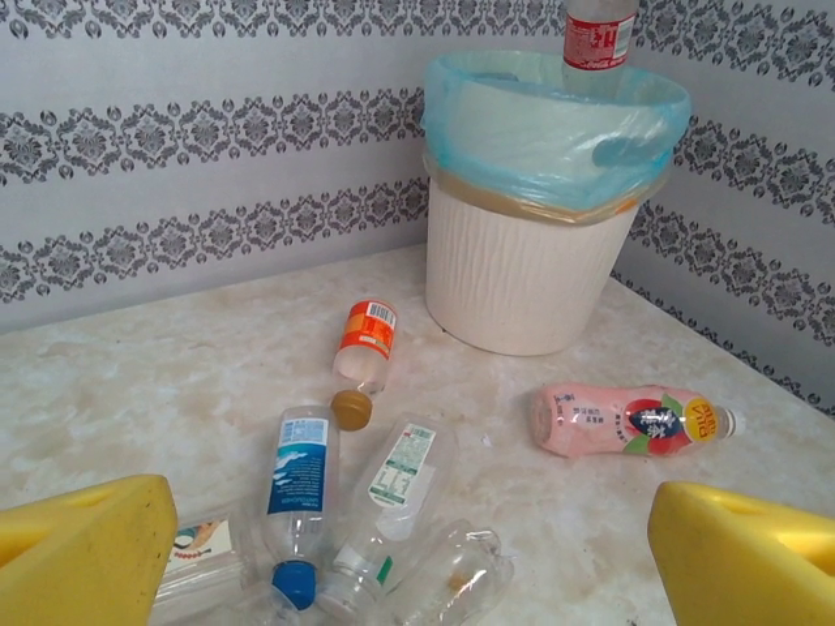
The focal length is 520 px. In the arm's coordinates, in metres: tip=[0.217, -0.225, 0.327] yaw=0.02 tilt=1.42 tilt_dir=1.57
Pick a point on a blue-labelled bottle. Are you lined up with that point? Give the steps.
Blue-labelled bottle: pixel (302, 476)
Spot straight below the gripper: below the image
Error right in the image ≈ -0.057 m
Error up in the image ≈ 0.199 m
Image right, in the arm's axes = (cos(yaw), sin(yaw)) = (cos(0.02), sin(0.02)) = (1.000, 0.020)
Image up, in the arm's axes = (-sin(yaw), cos(yaw)) = (-0.020, 1.000)
Move = error right * image right + error up * image up = -0.057 * (1.000, 0.020) + 0.199 * (-0.020, 1.000) = (-0.061, 0.198) m
Goal = tip + move = (0.217, -0.225) + (-0.061, 0.198) = (0.156, -0.027) m
Distance to move = sqrt((-0.061)^2 + 0.198^2) = 0.207 m
Lined up (within 0.02 m)? 0.207 >= 0.02, so no
